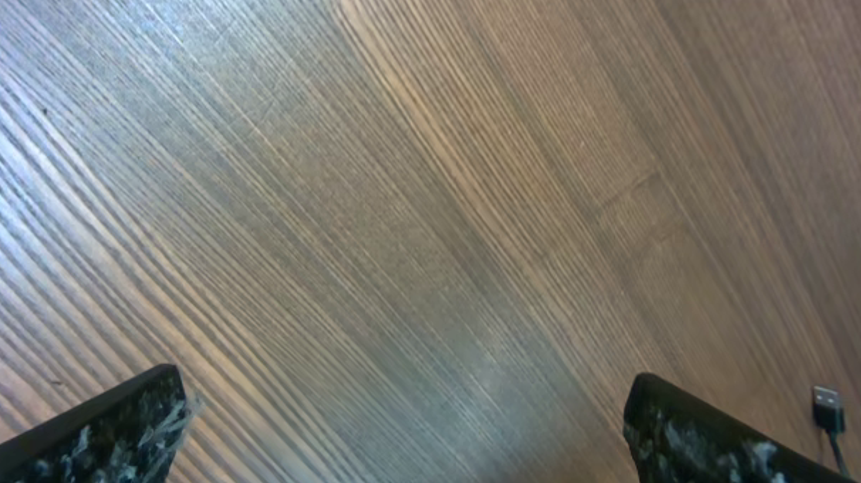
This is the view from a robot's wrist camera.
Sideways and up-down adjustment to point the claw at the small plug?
right 28.3 cm / down 16.7 cm
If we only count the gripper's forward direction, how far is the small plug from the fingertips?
about 16.0 cm
